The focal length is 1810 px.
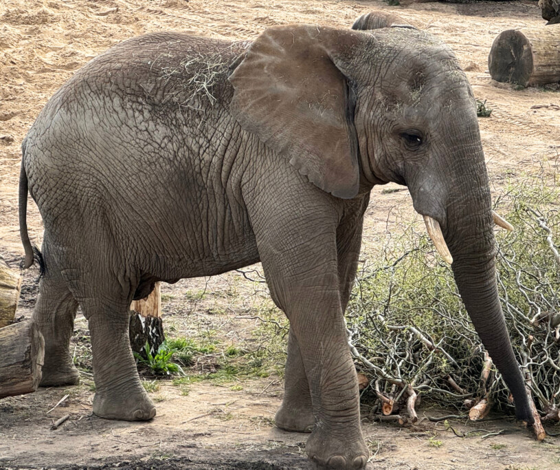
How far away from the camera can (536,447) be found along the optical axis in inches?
381

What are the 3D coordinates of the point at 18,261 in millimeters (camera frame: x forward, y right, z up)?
(16406, -2369, -237)

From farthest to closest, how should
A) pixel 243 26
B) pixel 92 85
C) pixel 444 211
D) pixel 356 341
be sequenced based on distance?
pixel 243 26, pixel 356 341, pixel 92 85, pixel 444 211

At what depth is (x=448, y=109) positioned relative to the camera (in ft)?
26.9

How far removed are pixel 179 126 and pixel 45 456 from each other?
6.21 feet

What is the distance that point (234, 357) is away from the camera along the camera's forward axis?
12891 mm

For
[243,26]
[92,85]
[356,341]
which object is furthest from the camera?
[243,26]

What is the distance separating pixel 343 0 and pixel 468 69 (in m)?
6.90

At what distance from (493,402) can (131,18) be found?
20.2 m

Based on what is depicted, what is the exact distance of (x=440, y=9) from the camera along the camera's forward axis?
33.7m

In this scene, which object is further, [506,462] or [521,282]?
[521,282]

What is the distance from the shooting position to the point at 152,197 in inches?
383

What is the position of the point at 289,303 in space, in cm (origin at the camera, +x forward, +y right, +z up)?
(898, 5, -34)

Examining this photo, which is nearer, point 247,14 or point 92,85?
point 92,85

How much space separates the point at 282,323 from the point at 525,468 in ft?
13.2

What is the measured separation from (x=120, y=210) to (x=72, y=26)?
1945 centimetres

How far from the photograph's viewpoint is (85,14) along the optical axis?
2989 cm

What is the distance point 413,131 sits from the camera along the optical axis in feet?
27.4

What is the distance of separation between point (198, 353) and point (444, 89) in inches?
202

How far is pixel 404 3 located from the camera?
1326 inches

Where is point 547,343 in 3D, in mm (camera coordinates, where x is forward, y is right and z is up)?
(10922, 1614, -651)

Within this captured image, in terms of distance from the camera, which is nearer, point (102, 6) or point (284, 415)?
point (284, 415)

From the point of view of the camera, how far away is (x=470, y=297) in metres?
9.10
